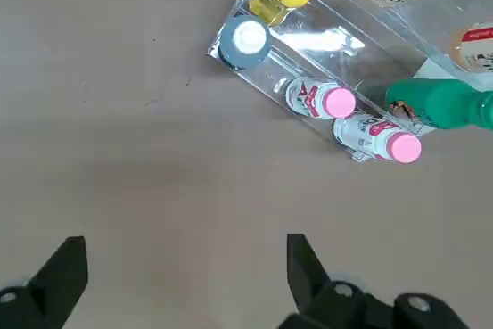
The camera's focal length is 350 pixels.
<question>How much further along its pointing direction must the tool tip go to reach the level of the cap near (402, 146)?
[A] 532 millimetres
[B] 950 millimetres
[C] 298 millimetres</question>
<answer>C</answer>
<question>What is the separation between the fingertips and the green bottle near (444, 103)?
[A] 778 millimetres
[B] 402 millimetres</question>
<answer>B</answer>
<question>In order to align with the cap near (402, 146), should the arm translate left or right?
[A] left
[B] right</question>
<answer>B</answer>
